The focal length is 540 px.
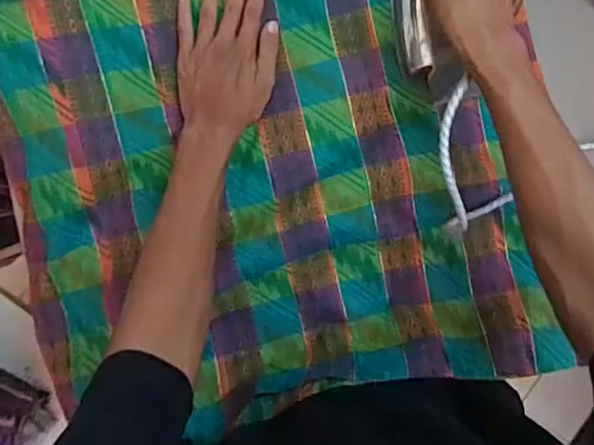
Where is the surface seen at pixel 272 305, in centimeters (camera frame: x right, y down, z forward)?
(-2.4, 8.6, 59.5)

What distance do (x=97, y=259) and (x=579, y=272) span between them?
1.519ft

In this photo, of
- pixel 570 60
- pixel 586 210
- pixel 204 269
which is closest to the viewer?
pixel 586 210

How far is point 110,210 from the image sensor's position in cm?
57.7

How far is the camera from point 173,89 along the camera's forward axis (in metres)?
0.566

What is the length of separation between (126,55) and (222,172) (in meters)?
0.160

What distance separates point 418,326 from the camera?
0.564 m

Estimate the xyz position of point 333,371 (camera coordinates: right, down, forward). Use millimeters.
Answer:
(39, 148, 572)

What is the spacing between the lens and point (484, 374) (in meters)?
0.541

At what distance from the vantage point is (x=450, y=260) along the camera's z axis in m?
0.586

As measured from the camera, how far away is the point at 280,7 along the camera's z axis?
0.553 meters

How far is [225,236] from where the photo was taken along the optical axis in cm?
58.2

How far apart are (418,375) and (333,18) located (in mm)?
369

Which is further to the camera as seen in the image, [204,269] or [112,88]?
[112,88]

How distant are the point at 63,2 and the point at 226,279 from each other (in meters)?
0.317

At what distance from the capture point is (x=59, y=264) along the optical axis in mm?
585

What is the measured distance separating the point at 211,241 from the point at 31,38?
0.264m

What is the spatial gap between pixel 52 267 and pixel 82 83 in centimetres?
19.1

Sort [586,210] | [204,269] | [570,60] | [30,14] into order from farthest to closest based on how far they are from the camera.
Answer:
1. [570,60]
2. [30,14]
3. [204,269]
4. [586,210]

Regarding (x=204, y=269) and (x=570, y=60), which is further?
(x=570, y=60)

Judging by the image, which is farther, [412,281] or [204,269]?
[412,281]

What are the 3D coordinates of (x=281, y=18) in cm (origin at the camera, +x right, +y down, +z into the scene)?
(-1.6, -21.6, 55.6)

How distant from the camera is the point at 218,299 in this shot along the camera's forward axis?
0.585 meters
